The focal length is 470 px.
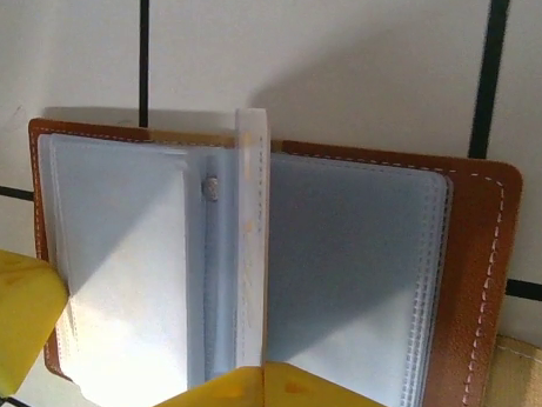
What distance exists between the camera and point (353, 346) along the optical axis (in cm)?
12.1

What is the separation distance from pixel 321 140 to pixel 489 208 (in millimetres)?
44

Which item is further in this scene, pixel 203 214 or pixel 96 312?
pixel 96 312

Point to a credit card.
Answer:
[249, 239]

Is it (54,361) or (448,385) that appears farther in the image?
(54,361)

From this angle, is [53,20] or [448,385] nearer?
[448,385]

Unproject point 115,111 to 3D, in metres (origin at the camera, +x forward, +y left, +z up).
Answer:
(0.155, 0.052, 0.031)

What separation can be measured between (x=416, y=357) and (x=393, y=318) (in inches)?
0.43

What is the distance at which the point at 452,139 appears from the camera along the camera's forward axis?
0.111 meters

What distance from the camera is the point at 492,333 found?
0.107 metres

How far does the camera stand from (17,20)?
17.1cm

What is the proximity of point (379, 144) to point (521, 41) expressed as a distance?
0.121 feet

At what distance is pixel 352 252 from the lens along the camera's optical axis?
11.8cm

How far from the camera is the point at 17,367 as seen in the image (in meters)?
0.141

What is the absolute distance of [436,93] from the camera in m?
0.111

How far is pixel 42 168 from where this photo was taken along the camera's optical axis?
6.22 inches

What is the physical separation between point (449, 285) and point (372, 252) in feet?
0.063

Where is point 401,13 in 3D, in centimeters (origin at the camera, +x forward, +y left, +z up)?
(11.2, -3.1, 4.5)
